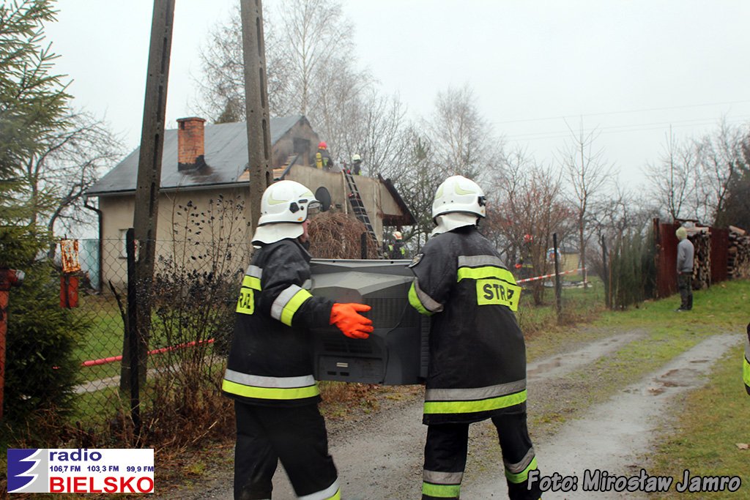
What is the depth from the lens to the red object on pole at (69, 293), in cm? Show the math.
Opposite edges: (69, 273), (69, 308)
Physical size across the line of sight ~ 29.2 cm
Apparent size = 308 - 273 = 35 px
Focal length ~ 620 px
Distance = focal length * physical size / apparent size = 620 * 29.2 / 35 = 517.3 cm
